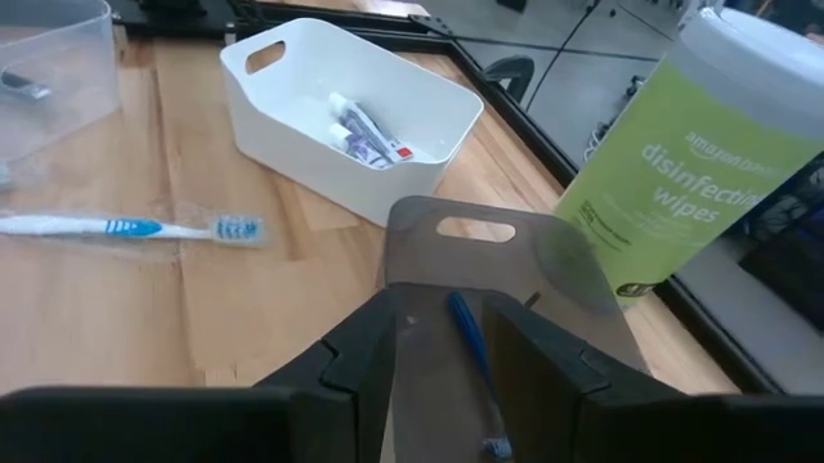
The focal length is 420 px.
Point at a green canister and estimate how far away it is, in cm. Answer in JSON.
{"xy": [716, 133], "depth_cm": 23.8}
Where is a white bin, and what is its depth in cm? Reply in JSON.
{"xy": [425, 108], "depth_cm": 40.7}
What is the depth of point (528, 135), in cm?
51.0
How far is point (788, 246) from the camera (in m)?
1.855
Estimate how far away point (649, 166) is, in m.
0.271
